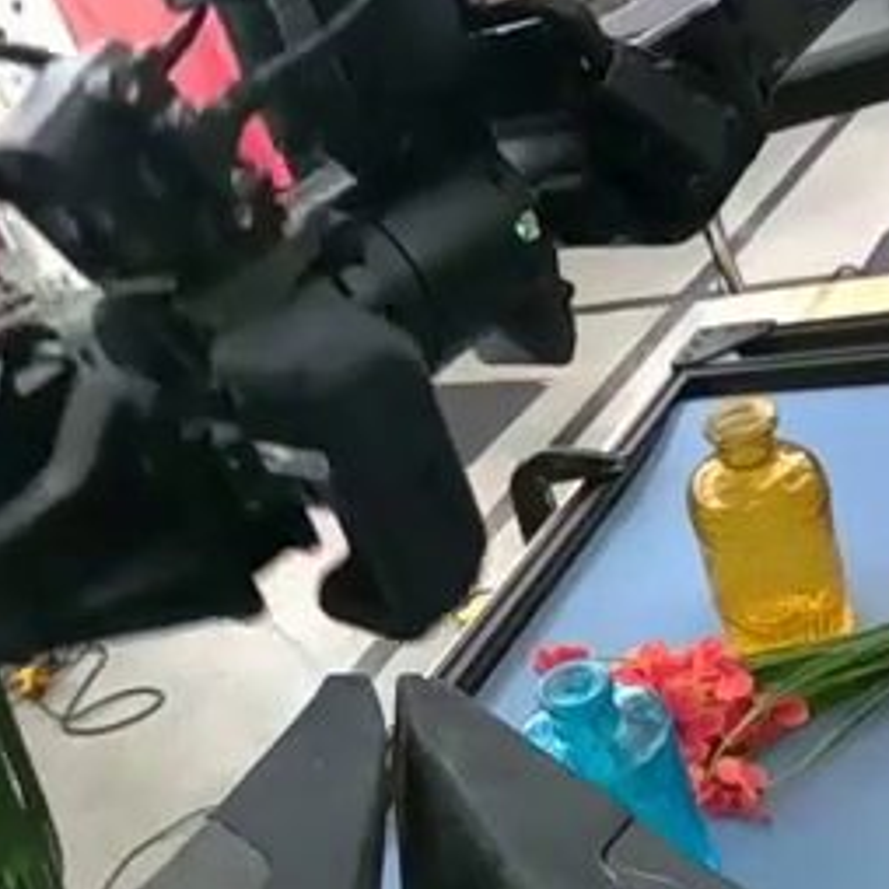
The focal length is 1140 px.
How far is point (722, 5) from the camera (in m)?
0.328
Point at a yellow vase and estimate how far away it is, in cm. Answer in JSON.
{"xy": [757, 495], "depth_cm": 52.2}
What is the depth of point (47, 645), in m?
0.235
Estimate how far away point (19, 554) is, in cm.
22.5
